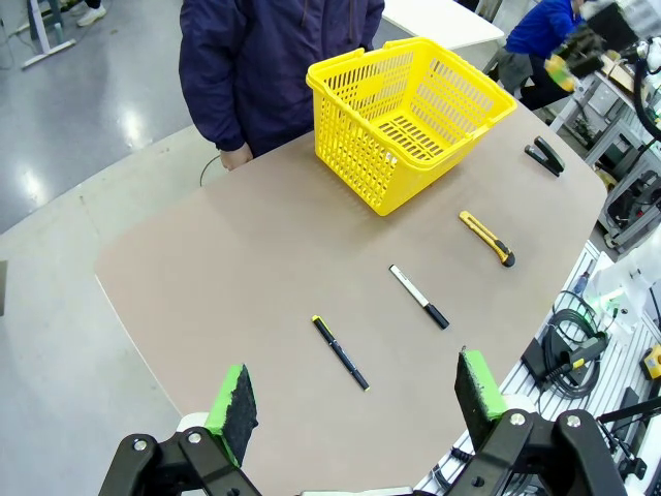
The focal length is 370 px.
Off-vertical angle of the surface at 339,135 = 7°
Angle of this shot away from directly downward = 32°
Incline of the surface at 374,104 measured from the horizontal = 84°
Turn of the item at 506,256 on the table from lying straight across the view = 50°
